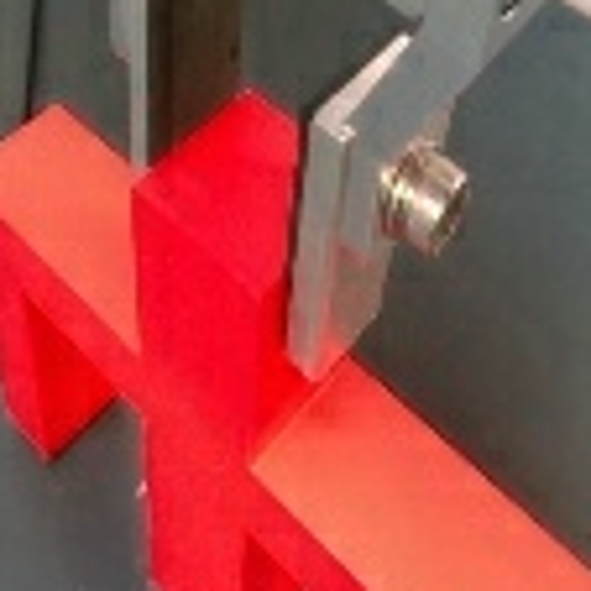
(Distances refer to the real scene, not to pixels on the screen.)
### how far is it point (295, 473) to point (426, 321)
Tell me briefly.
About 8 cm apart.

### how far is it point (588, 190) to point (232, 117)
Tell me briefly.
About 10 cm apart.

### how far is it point (285, 164) to point (421, 441)
Tell me briefly.
About 5 cm apart.

